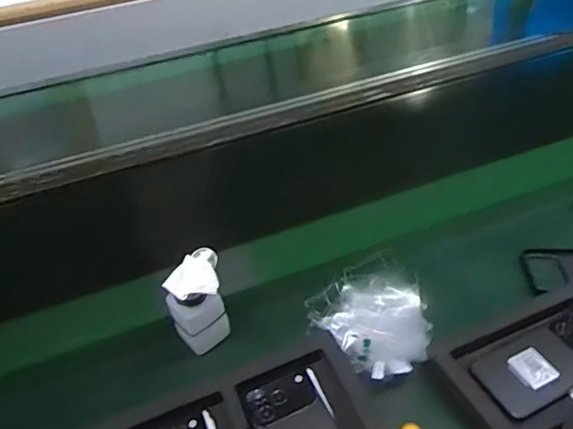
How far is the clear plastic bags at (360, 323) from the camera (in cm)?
61.4
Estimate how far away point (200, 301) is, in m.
0.567
